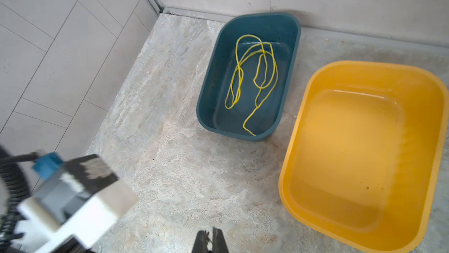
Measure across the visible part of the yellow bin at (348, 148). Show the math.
True size ≈ 24.5 cm
Edge pixels: (344, 243), (382, 63)
Apparent size = sqrt((382 - 344)^2 + (243 - 63)^2) = 184 px
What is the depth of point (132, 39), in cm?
59.8
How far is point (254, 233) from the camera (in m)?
0.323
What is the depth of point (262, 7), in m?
0.419
